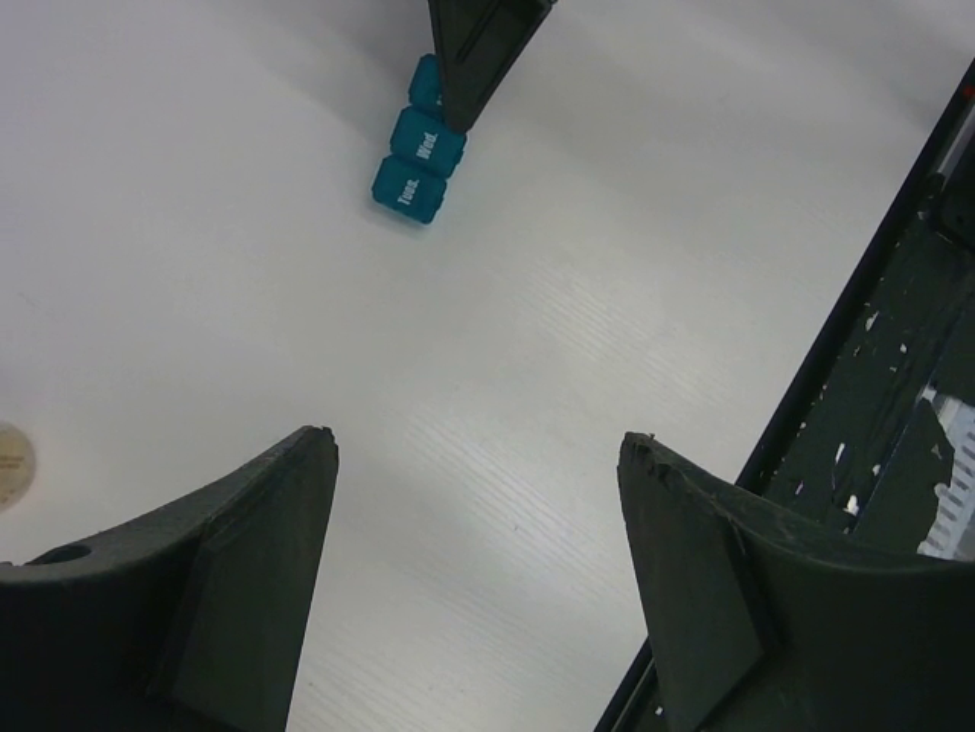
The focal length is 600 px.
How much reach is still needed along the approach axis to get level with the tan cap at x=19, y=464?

Around 3.1 inches to go.

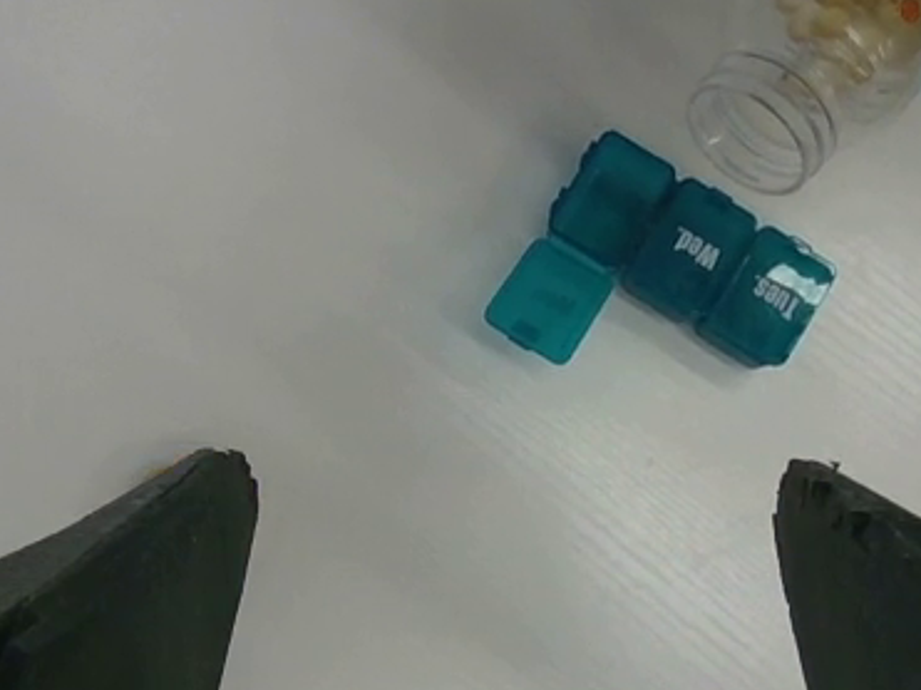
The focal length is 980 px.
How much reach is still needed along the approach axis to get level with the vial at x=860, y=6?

Around 4.8 inches to go.

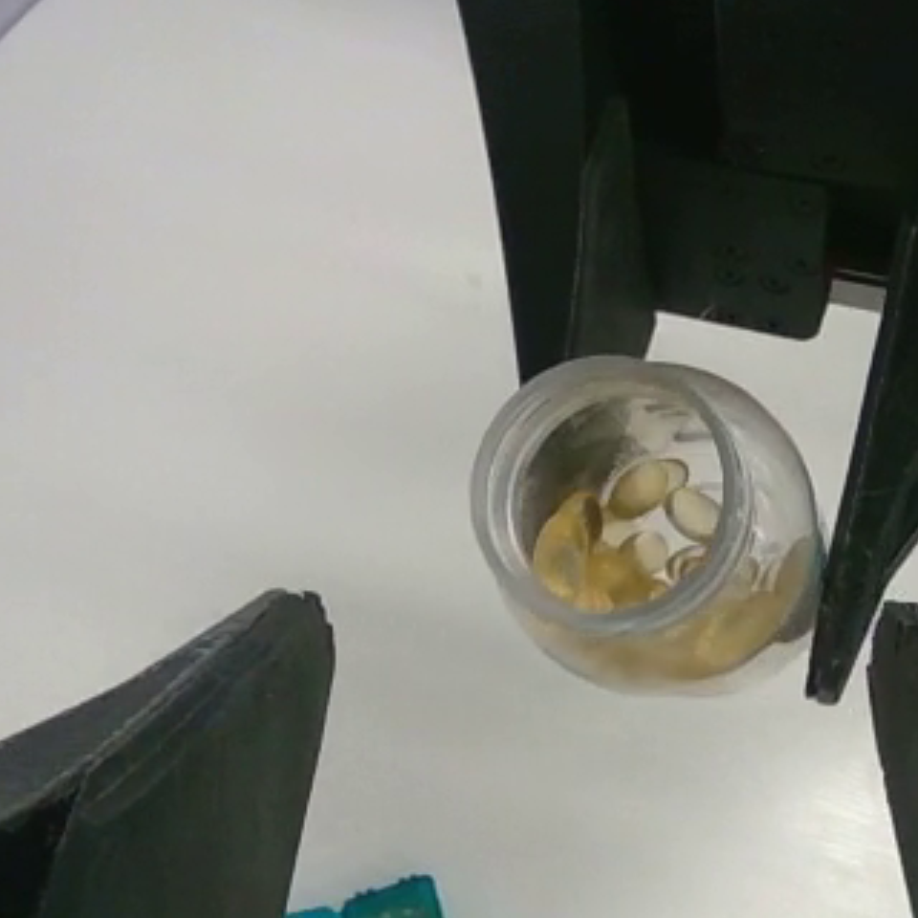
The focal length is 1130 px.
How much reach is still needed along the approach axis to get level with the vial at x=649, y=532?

Around 0.7 inches to go.

